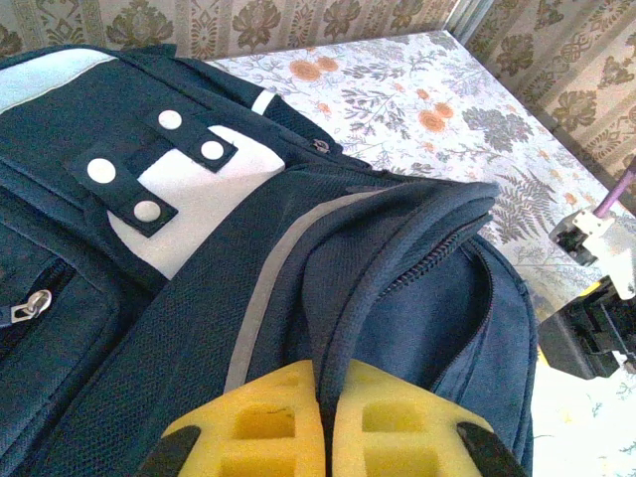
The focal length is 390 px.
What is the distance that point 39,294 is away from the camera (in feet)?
0.596

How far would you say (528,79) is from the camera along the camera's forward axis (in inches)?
26.37

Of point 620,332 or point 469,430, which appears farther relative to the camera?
point 620,332

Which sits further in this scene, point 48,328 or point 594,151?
point 594,151

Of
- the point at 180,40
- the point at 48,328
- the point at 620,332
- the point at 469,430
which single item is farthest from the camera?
the point at 180,40

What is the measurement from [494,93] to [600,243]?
0.391m

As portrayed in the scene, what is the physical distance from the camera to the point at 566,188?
1.779 feet

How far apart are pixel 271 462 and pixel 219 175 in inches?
8.02

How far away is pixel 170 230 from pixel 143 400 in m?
0.098

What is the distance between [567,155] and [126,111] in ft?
2.003

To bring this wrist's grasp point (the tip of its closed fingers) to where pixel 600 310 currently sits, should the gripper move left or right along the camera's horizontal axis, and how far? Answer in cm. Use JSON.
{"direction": "right", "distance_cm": 21.3}

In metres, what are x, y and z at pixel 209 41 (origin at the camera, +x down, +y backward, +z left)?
(-0.235, -0.457, 0.134)

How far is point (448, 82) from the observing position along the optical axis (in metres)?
0.589

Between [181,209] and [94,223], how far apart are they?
0.045m

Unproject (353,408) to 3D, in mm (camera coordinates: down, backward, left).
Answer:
(30, -69, -6)

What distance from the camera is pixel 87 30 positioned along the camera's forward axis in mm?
371

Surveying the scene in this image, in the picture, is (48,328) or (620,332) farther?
(620,332)

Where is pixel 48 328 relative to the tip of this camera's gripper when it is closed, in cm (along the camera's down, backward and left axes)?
(0.7, -8.4, 12.9)

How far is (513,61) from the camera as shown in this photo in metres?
0.678

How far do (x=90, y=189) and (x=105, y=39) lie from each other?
0.264 m

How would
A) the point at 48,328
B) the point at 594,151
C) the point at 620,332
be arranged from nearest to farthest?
1. the point at 48,328
2. the point at 620,332
3. the point at 594,151

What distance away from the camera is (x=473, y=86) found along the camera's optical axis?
607 mm

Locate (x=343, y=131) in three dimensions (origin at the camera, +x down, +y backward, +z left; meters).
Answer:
(-0.126, -0.455, -0.026)

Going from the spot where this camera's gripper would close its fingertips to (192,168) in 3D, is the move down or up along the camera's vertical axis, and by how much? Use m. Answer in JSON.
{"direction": "up", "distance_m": 0.078}

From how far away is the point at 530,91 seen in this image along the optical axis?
0.675 meters

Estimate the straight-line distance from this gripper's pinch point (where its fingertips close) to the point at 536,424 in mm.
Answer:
332

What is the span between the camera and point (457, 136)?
52.3 cm
